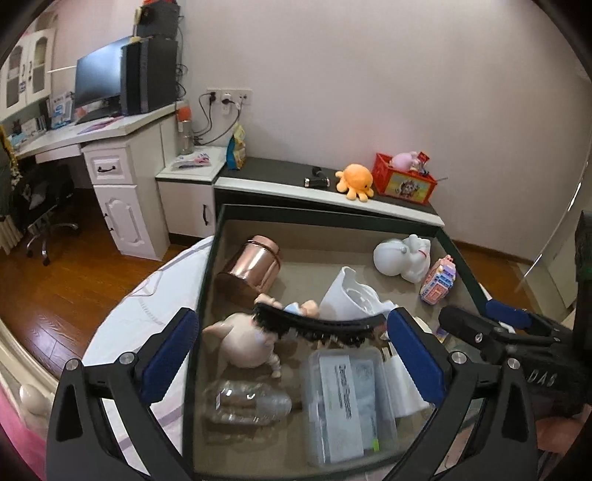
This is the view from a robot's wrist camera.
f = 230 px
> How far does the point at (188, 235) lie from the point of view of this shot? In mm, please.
1145
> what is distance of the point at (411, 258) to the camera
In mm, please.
232
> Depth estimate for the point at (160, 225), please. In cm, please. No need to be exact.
104
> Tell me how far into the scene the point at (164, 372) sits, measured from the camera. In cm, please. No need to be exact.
7
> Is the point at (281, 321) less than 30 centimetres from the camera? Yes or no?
yes
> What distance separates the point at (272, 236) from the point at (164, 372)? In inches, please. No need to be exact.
8
